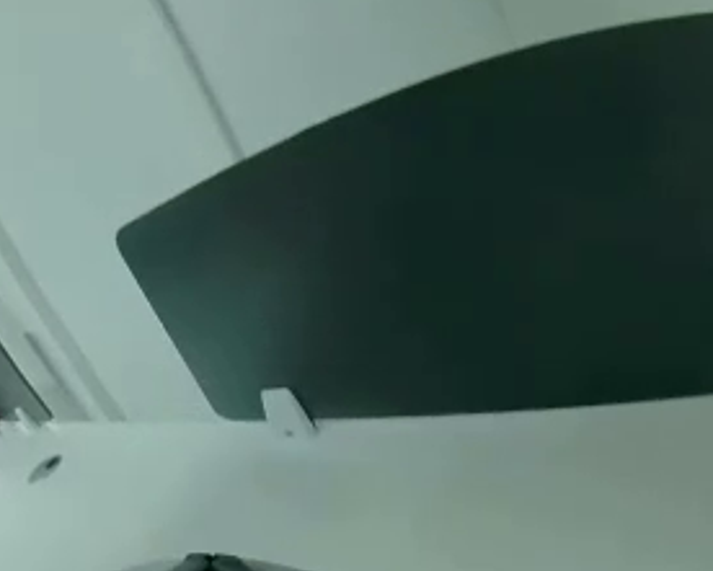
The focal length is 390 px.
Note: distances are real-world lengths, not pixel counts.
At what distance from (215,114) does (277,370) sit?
0.878ft

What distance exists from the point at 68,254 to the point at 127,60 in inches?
11.48

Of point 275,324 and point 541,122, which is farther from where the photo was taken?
point 275,324

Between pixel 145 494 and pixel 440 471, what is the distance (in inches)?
12.71

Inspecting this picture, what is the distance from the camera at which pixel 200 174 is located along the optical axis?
40.6 centimetres

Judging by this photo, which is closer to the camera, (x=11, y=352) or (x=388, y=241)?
(x=388, y=241)

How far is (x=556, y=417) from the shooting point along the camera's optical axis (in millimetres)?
325

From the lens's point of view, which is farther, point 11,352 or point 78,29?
point 11,352

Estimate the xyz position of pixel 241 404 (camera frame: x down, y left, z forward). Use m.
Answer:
(0.123, 0.115, 0.381)

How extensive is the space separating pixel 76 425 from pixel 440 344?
2.142ft

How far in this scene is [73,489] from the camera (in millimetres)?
386

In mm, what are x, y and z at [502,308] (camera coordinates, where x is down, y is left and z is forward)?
(14, -102, 287)

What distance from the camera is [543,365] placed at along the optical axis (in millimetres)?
297

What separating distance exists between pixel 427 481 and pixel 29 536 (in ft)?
1.618

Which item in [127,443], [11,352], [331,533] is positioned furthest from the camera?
[11,352]

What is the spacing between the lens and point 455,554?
245 millimetres

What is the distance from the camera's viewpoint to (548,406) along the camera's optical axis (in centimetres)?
31.3

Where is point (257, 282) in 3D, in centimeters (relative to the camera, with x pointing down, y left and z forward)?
(-0.3, 8.0, 31.6)

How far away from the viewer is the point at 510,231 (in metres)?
0.266

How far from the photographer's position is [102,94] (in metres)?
0.380

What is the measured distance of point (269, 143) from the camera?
1.261ft

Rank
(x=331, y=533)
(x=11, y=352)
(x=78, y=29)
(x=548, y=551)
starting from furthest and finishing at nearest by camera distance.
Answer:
1. (x=11, y=352)
2. (x=78, y=29)
3. (x=331, y=533)
4. (x=548, y=551)

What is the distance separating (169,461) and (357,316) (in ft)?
1.003
